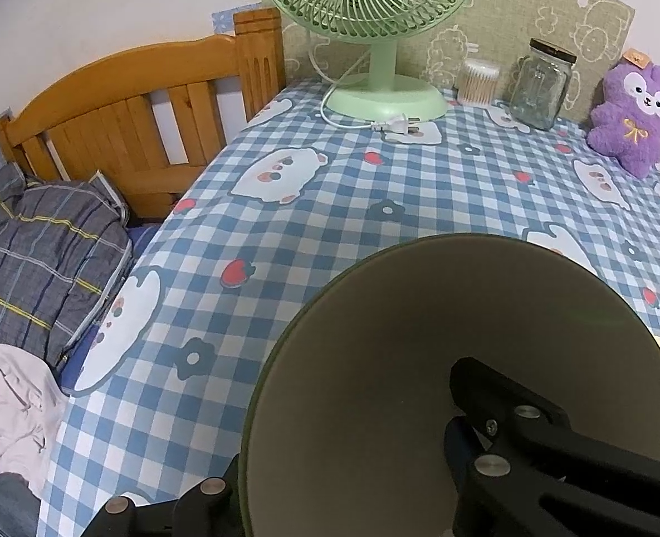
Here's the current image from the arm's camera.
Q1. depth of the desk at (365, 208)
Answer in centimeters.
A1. 28.2

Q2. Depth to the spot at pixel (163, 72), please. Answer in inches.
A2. 20.6

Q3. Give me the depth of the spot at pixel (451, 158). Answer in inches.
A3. 13.4

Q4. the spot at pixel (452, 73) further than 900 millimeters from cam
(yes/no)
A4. no

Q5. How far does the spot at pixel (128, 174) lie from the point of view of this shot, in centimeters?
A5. 73.6

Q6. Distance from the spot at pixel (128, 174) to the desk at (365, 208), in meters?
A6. 0.732

